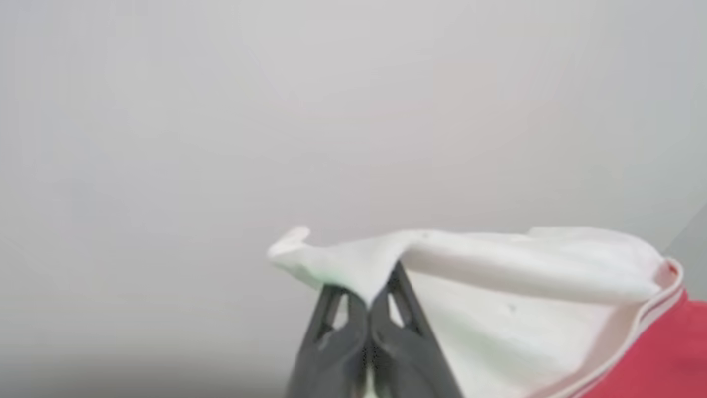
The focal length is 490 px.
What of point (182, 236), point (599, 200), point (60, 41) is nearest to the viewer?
point (60, 41)

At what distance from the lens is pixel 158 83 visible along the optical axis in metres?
0.298

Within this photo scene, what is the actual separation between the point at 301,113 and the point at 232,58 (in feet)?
0.197

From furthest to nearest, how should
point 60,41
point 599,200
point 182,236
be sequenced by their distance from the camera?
point 599,200 > point 182,236 > point 60,41

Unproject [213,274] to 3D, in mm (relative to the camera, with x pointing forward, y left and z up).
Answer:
(395, 111, -59)

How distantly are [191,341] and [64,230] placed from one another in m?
0.148

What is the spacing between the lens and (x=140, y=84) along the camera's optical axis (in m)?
0.295

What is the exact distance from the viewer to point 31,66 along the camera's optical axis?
0.894 ft

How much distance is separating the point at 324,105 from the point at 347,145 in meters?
0.038

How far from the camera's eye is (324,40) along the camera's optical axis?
31.4 cm

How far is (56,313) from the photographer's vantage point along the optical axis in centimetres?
36.8

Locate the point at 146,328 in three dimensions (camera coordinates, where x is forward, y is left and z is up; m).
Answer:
(0.402, 0.167, -0.103)

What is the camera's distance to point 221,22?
0.288 metres

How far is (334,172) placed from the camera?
0.376 m

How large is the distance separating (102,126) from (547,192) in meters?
0.381

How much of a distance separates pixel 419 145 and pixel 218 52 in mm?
168

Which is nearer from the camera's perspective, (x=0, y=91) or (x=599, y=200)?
(x=0, y=91)

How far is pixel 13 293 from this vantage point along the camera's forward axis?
1.139ft

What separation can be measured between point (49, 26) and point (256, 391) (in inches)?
14.42

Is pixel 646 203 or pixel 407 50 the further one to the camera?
pixel 646 203

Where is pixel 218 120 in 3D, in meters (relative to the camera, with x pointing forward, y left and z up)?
(0.323, 0.088, 0.052)

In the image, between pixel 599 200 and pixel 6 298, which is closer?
pixel 6 298

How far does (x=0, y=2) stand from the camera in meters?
0.250
